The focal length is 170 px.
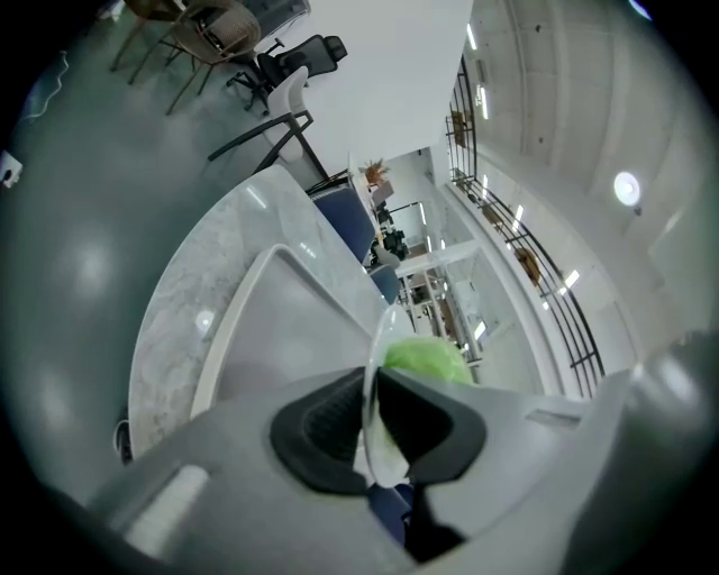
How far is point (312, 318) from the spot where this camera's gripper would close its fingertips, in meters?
0.188

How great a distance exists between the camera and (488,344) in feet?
12.123

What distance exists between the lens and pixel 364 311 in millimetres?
559

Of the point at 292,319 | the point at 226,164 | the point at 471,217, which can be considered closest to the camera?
the point at 292,319

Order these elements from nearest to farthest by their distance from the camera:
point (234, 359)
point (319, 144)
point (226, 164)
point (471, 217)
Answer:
point (234, 359) < point (226, 164) < point (319, 144) < point (471, 217)

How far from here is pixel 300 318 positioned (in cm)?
24.3

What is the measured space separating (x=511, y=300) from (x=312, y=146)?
390.2 centimetres

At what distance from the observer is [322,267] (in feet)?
1.249

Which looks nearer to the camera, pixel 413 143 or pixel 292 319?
pixel 292 319

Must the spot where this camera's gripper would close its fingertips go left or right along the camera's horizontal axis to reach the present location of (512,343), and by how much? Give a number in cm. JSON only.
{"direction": "right", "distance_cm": 285.5}

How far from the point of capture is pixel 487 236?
298.5 cm

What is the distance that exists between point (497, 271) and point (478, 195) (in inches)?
108.12

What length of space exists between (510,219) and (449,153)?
7.997 feet

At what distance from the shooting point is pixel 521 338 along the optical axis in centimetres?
215.8

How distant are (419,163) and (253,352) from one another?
6026mm

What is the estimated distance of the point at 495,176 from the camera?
171.36 inches

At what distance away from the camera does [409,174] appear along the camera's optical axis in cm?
478.4

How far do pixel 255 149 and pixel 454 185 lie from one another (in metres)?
4.732

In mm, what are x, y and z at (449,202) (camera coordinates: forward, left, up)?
(3872, -2153, 2147)

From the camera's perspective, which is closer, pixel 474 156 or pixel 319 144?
pixel 319 144

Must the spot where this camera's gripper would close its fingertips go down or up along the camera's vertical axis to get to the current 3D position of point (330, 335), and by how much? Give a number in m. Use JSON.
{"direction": "down", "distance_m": 0.039}

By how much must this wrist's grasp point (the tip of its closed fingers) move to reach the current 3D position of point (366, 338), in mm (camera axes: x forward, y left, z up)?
(346, 7, -92)

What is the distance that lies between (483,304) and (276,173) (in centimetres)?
477.5

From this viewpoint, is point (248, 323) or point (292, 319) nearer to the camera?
point (248, 323)

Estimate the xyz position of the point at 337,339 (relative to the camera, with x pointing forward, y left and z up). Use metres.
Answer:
(0.323, 0.056, -0.106)

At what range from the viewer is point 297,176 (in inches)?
69.59

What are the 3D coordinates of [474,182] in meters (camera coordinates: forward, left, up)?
(4.196, -3.300, 3.158)
